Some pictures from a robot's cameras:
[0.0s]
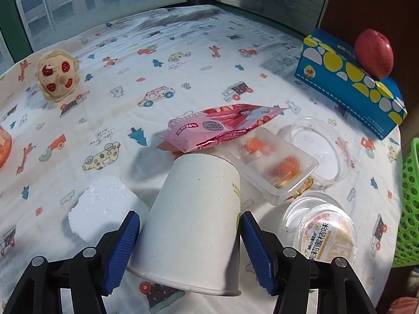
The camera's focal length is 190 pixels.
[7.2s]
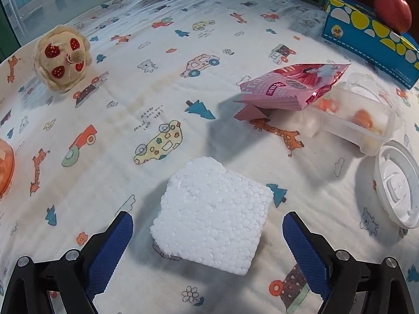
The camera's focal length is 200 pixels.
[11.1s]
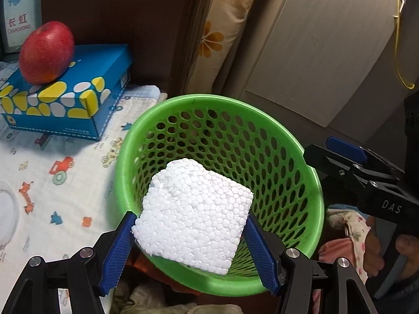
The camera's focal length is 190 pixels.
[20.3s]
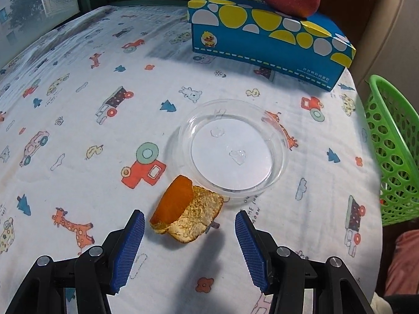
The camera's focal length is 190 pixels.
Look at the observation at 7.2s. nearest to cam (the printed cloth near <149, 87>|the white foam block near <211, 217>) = white foam block
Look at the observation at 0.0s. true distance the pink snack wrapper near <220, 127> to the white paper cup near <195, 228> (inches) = 4.3
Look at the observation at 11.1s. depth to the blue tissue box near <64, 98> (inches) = 7.0
